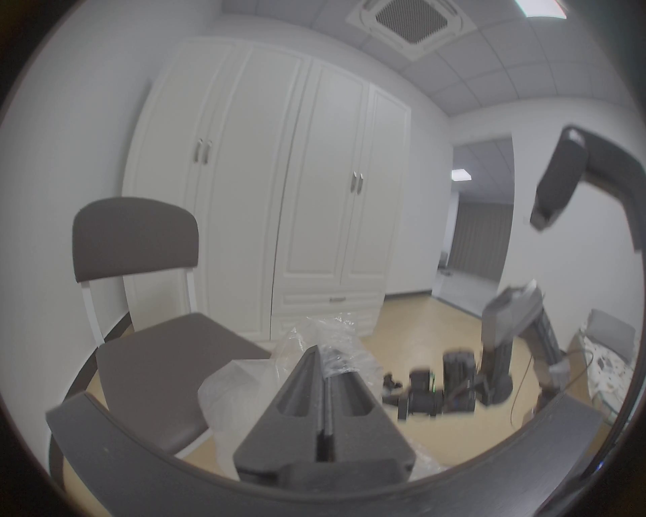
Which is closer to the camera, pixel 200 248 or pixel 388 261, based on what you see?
pixel 200 248

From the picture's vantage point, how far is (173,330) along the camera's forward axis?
385 millimetres

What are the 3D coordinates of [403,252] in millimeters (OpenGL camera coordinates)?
(977, 76, -1975)

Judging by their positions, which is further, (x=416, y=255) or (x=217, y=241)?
(x=416, y=255)

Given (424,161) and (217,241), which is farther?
(424,161)

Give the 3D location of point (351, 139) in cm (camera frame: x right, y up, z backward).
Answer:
(16.5, 67.1, -85.7)

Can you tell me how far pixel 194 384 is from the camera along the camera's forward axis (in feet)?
0.823

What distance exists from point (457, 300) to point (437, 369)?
6.289 feet

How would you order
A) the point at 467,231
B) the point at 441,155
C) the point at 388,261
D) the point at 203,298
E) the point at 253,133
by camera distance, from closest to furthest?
the point at 253,133, the point at 203,298, the point at 388,261, the point at 441,155, the point at 467,231

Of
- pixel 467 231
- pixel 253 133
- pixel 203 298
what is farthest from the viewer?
pixel 467 231

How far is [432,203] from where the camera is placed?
200.9 cm

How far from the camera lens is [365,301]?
1.165m

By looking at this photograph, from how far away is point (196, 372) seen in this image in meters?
0.282

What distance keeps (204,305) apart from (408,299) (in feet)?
7.455

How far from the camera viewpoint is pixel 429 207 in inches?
78.74

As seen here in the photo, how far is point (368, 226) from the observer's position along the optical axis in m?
1.031

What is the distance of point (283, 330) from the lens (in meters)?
0.954

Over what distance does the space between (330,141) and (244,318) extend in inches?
41.23

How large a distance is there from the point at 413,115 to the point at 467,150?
217.1 cm

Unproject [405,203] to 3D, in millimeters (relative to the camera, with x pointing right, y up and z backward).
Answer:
(935, 630, -1806)

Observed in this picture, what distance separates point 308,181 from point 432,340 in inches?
59.44

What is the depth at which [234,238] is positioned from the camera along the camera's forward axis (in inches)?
29.62

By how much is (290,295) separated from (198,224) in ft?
1.896
